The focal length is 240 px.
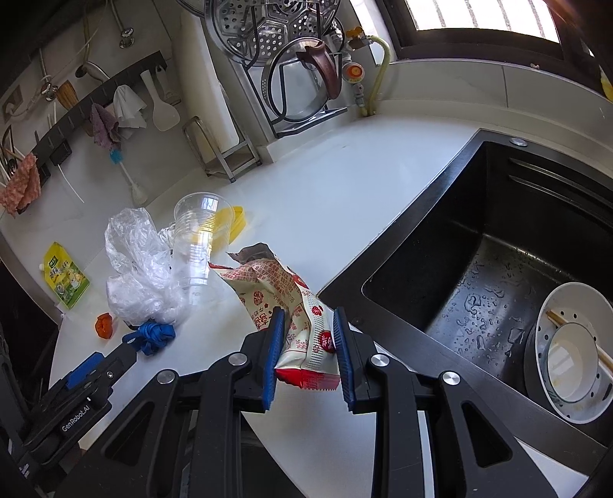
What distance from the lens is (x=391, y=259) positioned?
182 millimetres

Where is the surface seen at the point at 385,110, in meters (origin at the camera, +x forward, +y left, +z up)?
(0.492, -0.198, 0.386)

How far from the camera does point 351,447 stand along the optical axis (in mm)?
94

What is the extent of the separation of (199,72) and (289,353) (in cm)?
47.5

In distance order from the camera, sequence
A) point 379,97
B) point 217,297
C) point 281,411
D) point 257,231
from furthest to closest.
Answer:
point 379,97
point 257,231
point 217,297
point 281,411

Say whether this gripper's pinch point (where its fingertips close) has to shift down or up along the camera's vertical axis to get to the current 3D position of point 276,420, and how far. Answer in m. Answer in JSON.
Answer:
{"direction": "down", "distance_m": 0.060}

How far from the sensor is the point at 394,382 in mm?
63

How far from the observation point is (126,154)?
441 mm

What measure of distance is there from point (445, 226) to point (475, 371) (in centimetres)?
18.2

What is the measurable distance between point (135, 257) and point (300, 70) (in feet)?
1.58

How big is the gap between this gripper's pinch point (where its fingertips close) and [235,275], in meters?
0.06

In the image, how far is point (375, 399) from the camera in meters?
0.06

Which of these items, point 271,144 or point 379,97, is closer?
point 271,144

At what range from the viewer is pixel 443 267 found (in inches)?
10.68

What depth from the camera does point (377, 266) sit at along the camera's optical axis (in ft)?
0.58

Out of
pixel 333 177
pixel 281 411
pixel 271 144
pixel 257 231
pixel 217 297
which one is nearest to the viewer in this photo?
pixel 281 411

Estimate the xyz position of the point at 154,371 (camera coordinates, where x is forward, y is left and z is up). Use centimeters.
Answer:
(17.3, 14.7, -10.5)

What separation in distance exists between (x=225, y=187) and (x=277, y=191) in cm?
17.9

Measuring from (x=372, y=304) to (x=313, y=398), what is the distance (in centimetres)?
7.4

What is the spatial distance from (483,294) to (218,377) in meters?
0.40

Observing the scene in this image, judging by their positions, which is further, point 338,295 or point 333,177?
point 333,177

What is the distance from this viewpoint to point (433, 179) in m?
0.23

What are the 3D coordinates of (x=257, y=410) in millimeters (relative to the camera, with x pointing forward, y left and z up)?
(62, 16, -47)

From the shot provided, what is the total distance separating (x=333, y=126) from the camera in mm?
499

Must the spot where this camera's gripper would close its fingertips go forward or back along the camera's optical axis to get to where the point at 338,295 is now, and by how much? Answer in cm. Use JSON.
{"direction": "forward", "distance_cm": 4.2}

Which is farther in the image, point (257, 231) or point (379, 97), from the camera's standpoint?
point (379, 97)

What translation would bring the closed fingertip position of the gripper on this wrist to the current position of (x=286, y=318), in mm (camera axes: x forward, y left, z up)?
(-15, 12, 8)
